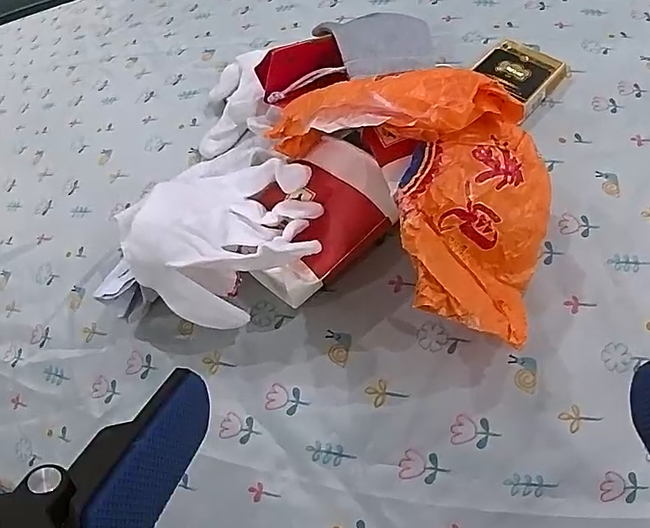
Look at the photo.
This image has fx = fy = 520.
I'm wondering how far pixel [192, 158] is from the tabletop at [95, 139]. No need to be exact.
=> 12 cm
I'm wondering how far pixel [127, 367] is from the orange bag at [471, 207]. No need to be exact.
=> 22 cm
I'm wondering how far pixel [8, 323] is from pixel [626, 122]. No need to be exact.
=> 47 cm
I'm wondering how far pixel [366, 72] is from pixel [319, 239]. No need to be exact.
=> 13 cm
